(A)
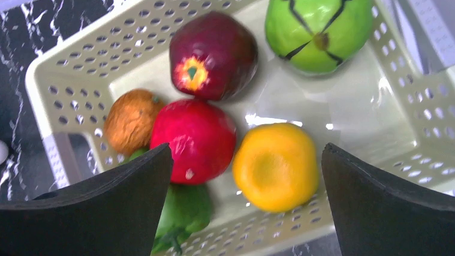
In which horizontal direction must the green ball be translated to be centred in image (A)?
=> Left.
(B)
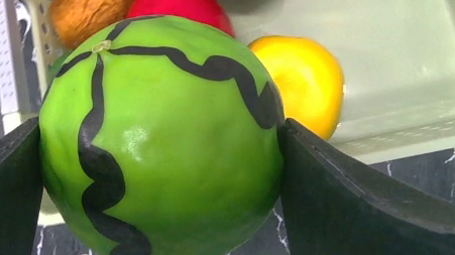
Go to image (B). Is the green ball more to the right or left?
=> Left.
